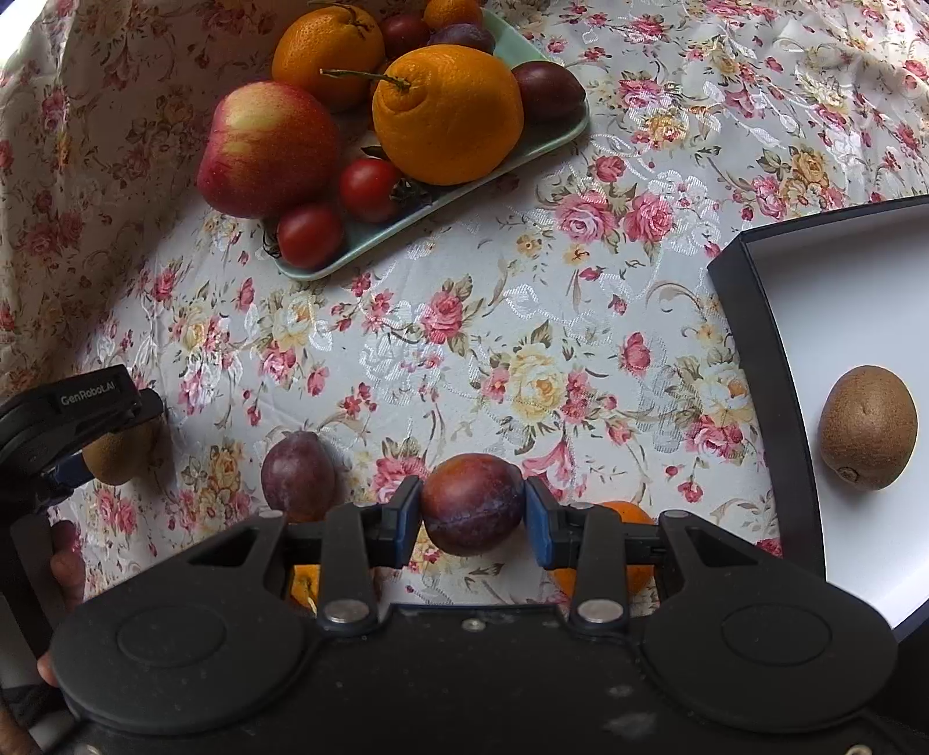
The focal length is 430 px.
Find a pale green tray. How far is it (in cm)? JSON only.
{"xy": [407, 215], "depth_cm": 19.9}
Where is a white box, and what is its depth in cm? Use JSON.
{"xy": [773, 407], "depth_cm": 14.5}
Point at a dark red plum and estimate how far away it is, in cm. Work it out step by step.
Location: (472, 503)
Edges: (471, 453), (474, 555)
Size in pixels = √((474 − 471)² + (555 − 453)²) = 102 px
Physical size ≈ 3.1 cm
Depth = focal length × physical size / size in pixels = 430 × 3.1 / 102 = 13.1 cm
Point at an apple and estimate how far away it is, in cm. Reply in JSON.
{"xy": [267, 148], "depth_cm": 15.4}
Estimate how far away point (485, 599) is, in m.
0.177
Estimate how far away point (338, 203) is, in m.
0.198
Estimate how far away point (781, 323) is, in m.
0.166
